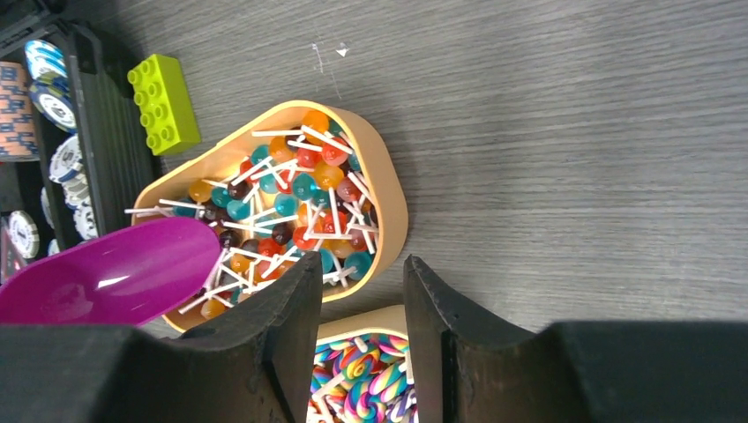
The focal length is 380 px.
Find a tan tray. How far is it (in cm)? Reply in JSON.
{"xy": [216, 163], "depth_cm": 24.0}
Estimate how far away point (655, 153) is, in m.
0.160
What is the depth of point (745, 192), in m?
0.149
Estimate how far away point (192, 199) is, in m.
0.264
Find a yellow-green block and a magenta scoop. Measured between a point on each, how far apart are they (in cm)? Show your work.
Yellow-green block: pixel (157, 79), depth ~ 26.3 cm
Magenta scoop: pixel (115, 281), depth ~ 22.5 cm
Difference across the image ~ 13.4 cm
Depth difference = 26.3 - 22.5 = 3.8 cm
Straight-line distance = sqrt(difference across the image**2 + depth difference**2) = sqrt(13.4**2 + 3.8**2) = 13.9 cm
